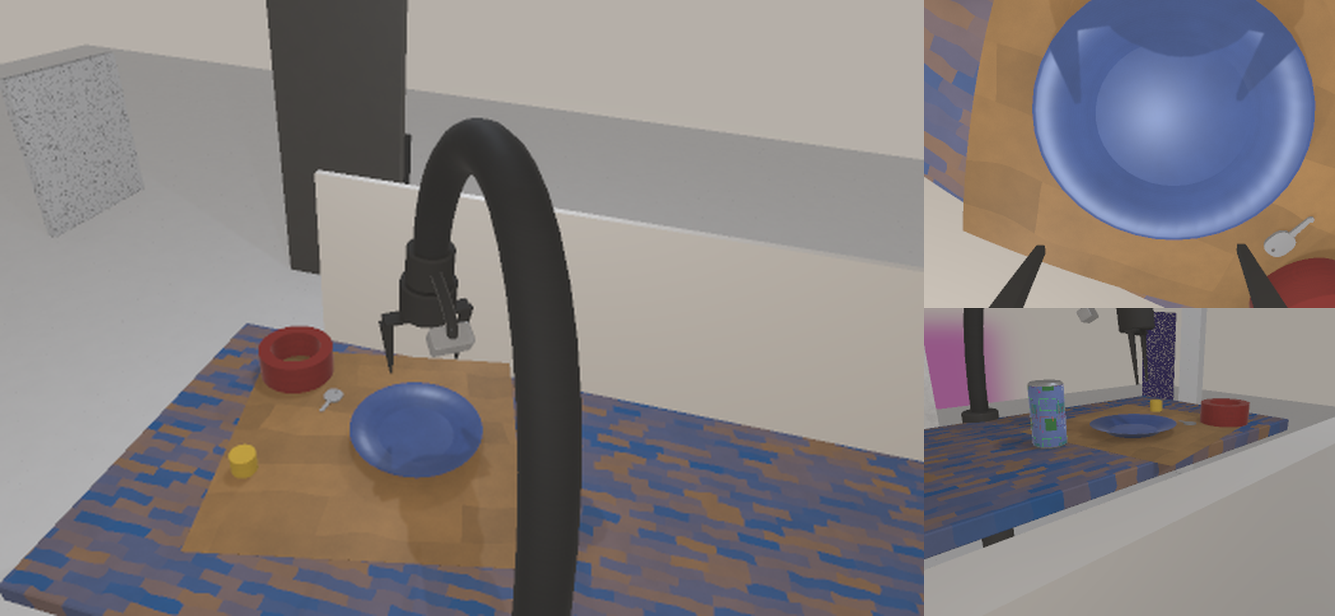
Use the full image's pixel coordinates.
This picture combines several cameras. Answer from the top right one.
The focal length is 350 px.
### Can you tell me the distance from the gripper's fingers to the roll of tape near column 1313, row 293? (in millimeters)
193mm

